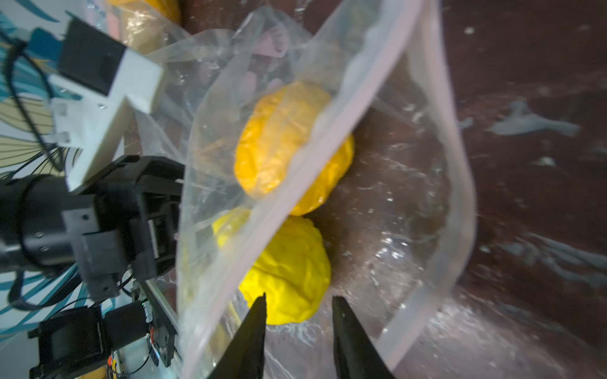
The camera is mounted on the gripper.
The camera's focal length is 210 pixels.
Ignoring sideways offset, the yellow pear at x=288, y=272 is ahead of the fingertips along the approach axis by 28 mm.
